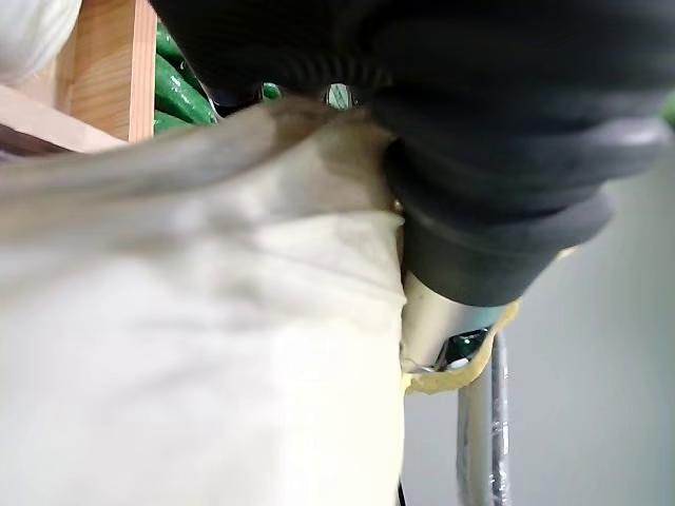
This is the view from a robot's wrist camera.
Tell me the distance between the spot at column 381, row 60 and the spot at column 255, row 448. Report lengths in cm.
It comes to 7.8 cm.

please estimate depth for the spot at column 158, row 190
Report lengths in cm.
It's roughly 7.9 cm from the lens.

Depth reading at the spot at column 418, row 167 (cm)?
6.7 cm.

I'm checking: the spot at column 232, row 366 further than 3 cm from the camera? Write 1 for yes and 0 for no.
1

